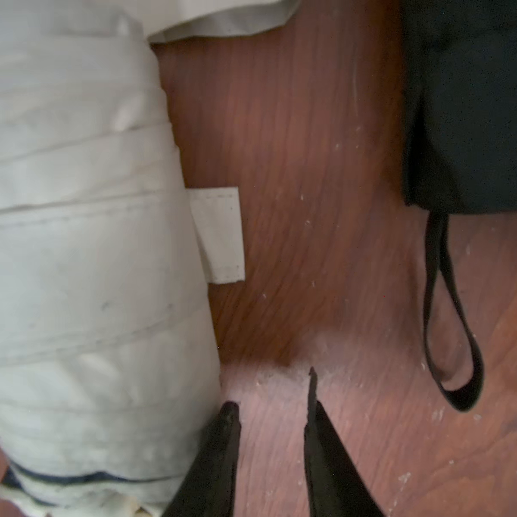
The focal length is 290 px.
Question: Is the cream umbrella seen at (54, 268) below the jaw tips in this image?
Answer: No.

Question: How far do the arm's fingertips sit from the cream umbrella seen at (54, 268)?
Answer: Something like 0.076m.

